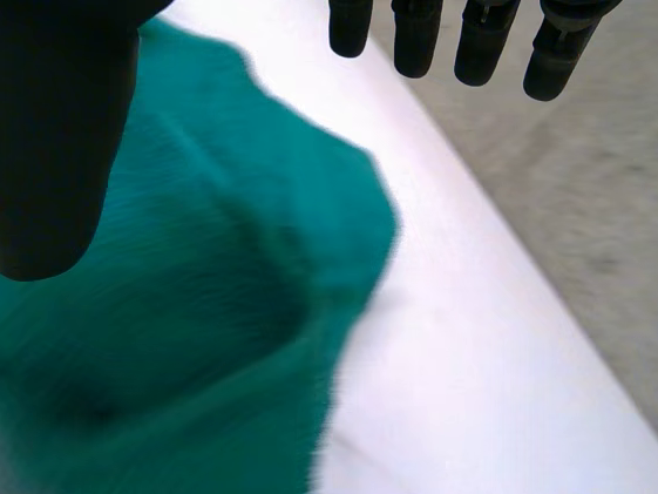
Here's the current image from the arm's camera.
**Question:** In this picture, how far from the camera is the spot at pixel (441, 472)?
(A) 0.128 m
(B) 0.250 m
**Answer:** B

**Question:** What depth does the camera see the spot at pixel (622, 278) at?
(A) 1.206 m
(B) 0.574 m
**Answer:** B

**Question:** From this vantage point, how far off is the spot at pixel (377, 6)?
(A) 1.649 m
(B) 0.786 m
**Answer:** B

**Question:** Work out how far the spot at pixel (622, 479) is from the camera's viewpoint.
(A) 0.144 m
(B) 0.085 m
(C) 0.242 m
(D) 0.407 m
**Answer:** D

**Question:** How far is it from the spot at pixel (453, 188) over to the spot at pixel (441, 472)?
(A) 0.662 m
(B) 0.396 m
(C) 0.237 m
**Answer:** B

**Question:** The spot at pixel (516, 390): more than 0.64 m from the lens or not?
(A) No
(B) Yes
**Answer:** A

**Question:** Give me the direct distance from the spot at pixel (377, 6) to the spot at pixel (622, 479).
(A) 0.270 m
(B) 0.379 m
(C) 0.747 m
(D) 0.532 m
**Answer:** C

